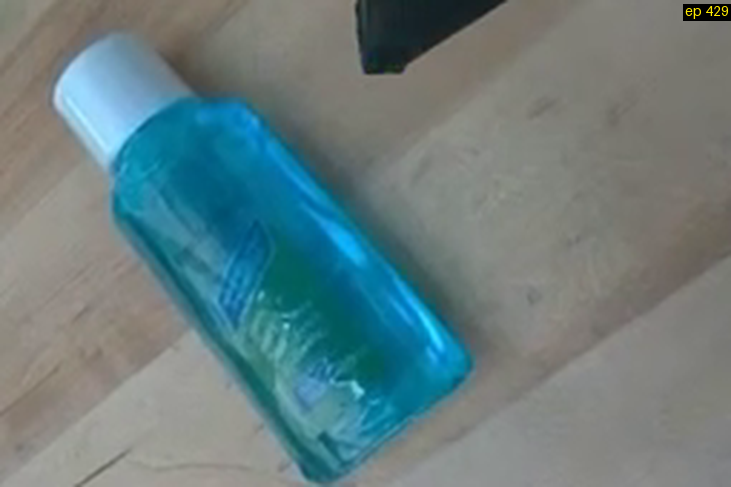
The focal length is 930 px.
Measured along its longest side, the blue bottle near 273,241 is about 89 mm.
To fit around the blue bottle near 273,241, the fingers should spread 33 mm.
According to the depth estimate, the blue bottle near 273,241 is 160 mm from the camera.
